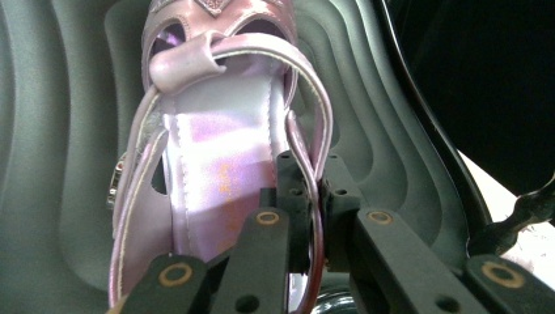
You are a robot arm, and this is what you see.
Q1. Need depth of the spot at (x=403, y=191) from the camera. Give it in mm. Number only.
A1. 176

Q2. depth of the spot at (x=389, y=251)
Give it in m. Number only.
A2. 0.061

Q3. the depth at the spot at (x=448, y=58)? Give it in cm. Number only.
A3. 110.8

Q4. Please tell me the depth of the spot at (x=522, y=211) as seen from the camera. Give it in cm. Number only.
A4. 15.5

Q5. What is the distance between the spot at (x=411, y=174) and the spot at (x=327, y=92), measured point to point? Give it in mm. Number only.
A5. 77

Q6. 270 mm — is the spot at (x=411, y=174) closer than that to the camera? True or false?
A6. True

